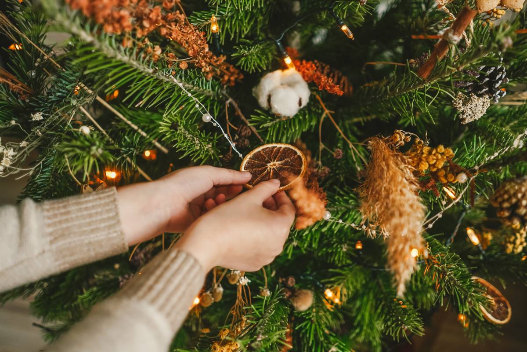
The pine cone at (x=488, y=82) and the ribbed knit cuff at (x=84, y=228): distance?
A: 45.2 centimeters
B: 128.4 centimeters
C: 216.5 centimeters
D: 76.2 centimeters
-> A: 45.2 centimeters
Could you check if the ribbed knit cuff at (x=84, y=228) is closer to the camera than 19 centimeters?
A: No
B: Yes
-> A: No
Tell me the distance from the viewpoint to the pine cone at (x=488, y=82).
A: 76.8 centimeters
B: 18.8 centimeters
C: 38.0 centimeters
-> C: 38.0 centimeters
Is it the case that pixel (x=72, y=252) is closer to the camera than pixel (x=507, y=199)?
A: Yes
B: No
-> A: Yes
